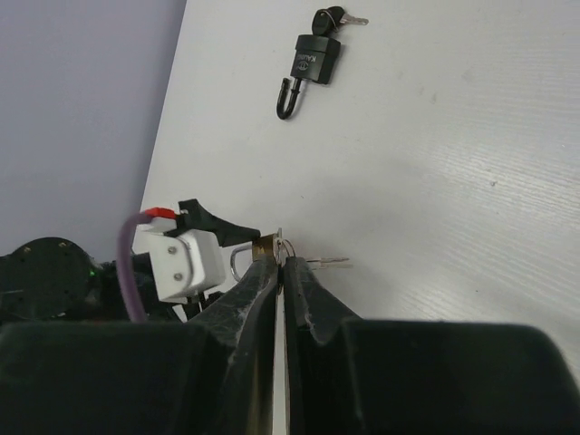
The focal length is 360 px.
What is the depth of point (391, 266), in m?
0.33
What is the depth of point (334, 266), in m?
0.38
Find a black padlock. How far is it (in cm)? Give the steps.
Position in the image: (317, 52)
Edge pixels: (310, 79), (320, 36)
Size in the image = √((320 - 310)² + (79 - 36)²) = 44 px
Actual size ≈ 4.7 cm
Depth = focal length · actual size / size in the image = 360 · 4.7 / 44 = 38.5 cm
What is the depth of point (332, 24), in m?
0.39
